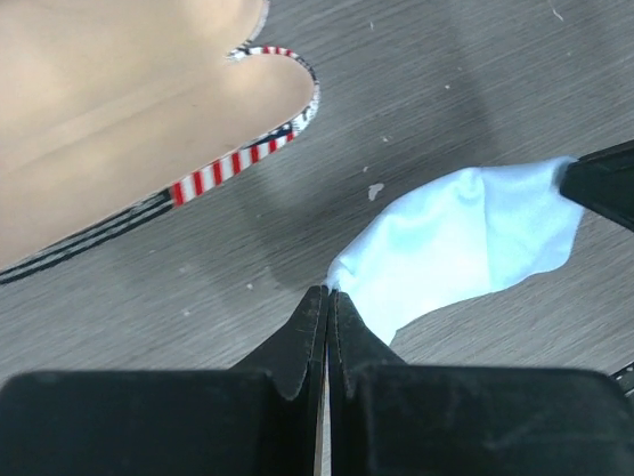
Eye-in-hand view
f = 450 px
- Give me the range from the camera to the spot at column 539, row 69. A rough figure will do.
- 10 inches
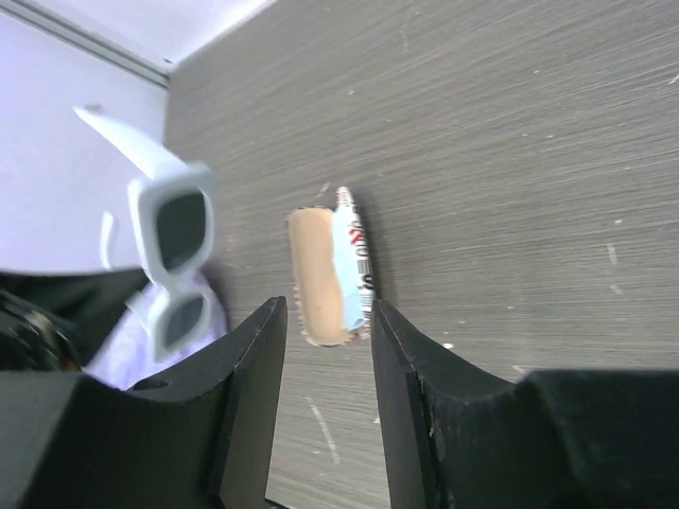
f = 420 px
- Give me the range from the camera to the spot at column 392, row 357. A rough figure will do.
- 4 inches
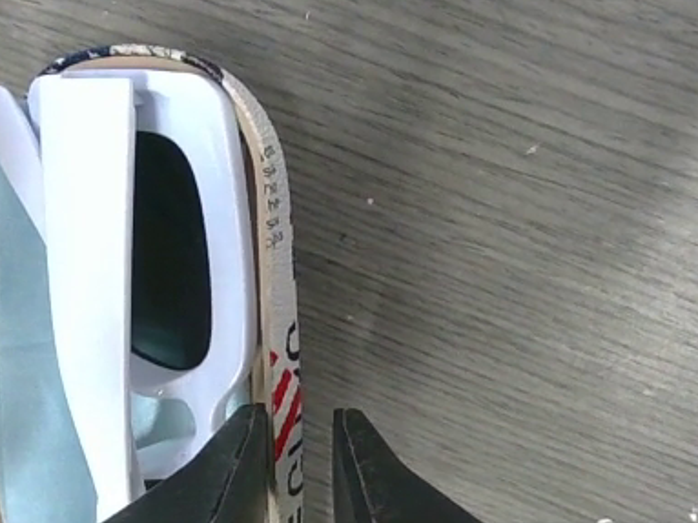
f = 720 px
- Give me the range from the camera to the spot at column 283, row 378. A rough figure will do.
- 5 inches
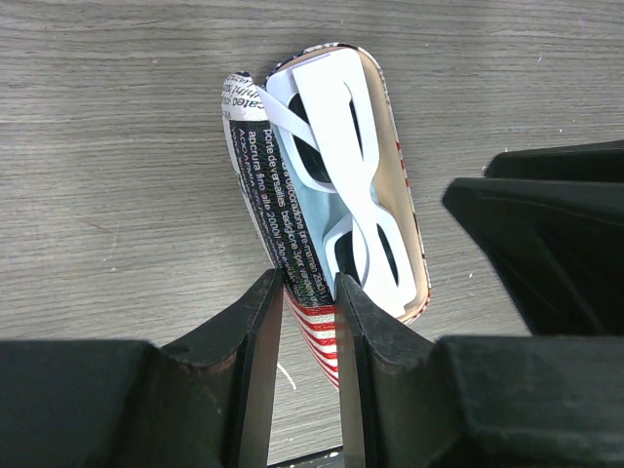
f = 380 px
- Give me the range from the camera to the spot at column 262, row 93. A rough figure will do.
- 6 inches
